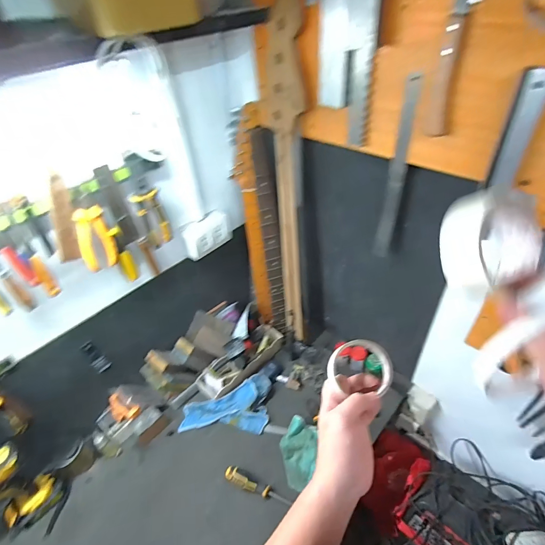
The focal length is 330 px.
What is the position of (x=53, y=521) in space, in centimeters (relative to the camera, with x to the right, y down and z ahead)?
(-49.5, 56.5, 71.6)

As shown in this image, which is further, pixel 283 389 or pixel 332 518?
pixel 283 389

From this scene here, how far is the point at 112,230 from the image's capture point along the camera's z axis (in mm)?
677

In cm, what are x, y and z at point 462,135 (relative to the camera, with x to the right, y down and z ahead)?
(28.2, -19.9, 51.0)

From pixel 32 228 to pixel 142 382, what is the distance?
0.49 m

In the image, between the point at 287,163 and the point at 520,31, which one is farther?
the point at 287,163

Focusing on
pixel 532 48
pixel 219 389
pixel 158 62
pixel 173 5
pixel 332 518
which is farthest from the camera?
pixel 219 389

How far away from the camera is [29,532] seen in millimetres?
697

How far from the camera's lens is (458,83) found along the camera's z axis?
19.43 inches

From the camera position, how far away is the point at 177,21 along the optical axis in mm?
489

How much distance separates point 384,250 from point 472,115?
300mm

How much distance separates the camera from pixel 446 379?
81.1cm

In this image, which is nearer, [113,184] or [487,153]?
[487,153]

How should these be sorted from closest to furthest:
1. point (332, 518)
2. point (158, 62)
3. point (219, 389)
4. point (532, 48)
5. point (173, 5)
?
point (332, 518) < point (532, 48) < point (173, 5) < point (158, 62) < point (219, 389)

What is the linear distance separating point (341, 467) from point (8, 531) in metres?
0.81

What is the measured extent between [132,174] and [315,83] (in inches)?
14.87

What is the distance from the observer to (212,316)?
101.2cm

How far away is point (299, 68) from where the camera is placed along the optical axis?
64.0 cm

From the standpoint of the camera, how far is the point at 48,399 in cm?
74.3

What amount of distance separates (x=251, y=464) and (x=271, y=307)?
17.50 inches

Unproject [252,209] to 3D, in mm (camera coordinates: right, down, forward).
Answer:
(-51, -158, 897)

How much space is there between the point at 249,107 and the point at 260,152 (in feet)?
0.33

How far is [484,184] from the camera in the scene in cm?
50.7
